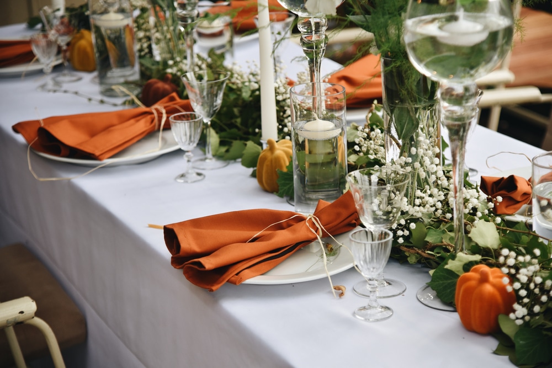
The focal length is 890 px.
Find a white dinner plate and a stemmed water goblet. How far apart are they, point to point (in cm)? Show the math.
White dinner plate: pixel (129, 152), depth ≈ 168.4 cm
Stemmed water goblet: pixel (378, 213), depth ≈ 116.6 cm
Gap across the image ≈ 42.3 cm
Depth gap = 168.4 - 116.6 = 51.8 cm
Total distance = sqrt(gap across the image^2 + depth gap^2) = sqrt(42.3^2 + 51.8^2) = 66.9 cm
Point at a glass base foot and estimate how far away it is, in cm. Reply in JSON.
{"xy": [382, 288], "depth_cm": 122.5}
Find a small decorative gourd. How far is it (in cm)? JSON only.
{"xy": [483, 298], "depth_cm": 108.8}
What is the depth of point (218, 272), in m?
1.235
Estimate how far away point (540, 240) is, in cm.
115.4
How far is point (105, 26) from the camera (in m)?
2.042
